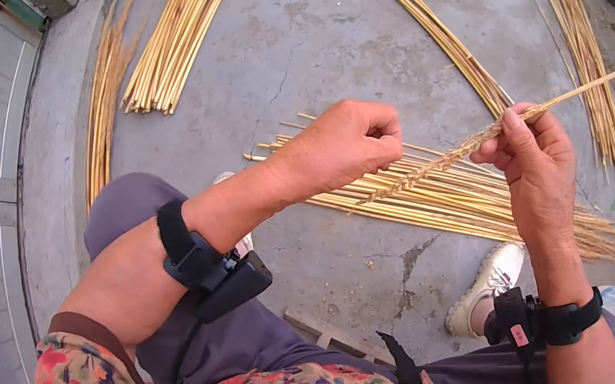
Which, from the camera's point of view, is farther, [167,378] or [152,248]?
[167,378]

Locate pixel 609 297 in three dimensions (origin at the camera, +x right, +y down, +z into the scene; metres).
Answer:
(0.719, 0.233, 0.535)

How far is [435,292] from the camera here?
65.8 cm

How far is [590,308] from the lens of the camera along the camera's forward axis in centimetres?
19.4

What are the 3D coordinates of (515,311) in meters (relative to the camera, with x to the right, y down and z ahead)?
(0.187, 0.105, 0.248)

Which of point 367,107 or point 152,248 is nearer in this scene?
point 152,248

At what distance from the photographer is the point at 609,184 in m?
0.652

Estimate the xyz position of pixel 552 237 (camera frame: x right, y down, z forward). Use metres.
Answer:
(0.187, 0.030, 0.207)

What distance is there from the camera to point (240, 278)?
0.851 feet

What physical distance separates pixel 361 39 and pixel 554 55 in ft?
1.874

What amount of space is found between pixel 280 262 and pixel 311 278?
75 millimetres

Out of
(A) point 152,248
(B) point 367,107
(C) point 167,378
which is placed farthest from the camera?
(C) point 167,378

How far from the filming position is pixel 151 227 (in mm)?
227

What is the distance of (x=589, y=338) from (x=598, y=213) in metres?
0.724

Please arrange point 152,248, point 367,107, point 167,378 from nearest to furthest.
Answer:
point 152,248 → point 367,107 → point 167,378

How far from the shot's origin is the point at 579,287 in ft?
0.653

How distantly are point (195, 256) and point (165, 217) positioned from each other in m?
0.038

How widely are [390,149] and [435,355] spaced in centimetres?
59.4

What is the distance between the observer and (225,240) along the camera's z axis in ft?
0.781

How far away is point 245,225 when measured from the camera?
24.0cm

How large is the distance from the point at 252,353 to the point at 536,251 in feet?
1.024

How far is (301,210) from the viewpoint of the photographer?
0.699 meters
